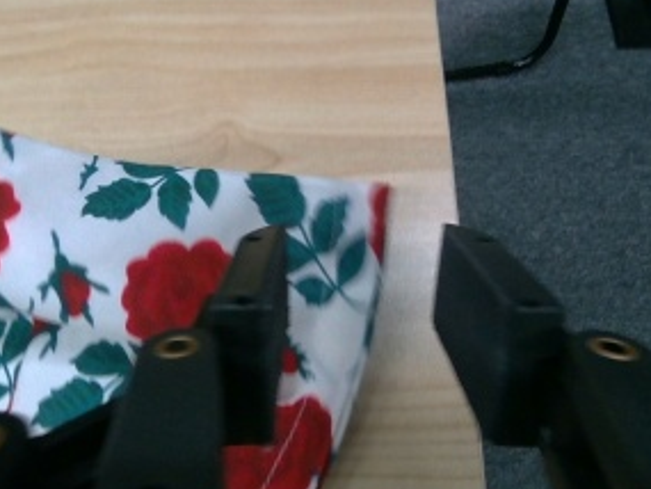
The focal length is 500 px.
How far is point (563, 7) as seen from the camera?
87.5 cm

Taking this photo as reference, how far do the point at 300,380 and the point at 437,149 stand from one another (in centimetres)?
9.5

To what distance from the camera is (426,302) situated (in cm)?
16.0

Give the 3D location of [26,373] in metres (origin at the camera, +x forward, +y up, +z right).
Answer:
(0.154, -0.041, -0.095)

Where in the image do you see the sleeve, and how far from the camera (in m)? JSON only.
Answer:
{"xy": [174, 199], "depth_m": 0.141}

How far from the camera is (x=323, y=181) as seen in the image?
156 mm

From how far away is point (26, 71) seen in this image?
0.659ft

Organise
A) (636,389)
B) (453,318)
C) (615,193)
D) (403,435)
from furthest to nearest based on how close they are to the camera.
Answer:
1. (615,193)
2. (403,435)
3. (453,318)
4. (636,389)

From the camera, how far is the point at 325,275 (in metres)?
0.153

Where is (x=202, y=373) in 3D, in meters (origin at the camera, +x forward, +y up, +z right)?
(0.065, -0.017, -0.016)

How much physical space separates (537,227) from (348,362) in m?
0.805

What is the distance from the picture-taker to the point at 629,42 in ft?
3.249

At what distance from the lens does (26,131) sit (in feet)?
0.623

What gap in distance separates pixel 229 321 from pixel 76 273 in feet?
0.261

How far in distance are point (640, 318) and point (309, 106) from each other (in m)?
0.818

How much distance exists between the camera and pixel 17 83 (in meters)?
0.199

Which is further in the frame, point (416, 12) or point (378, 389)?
point (416, 12)

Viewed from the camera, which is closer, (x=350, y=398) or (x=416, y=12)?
(x=350, y=398)
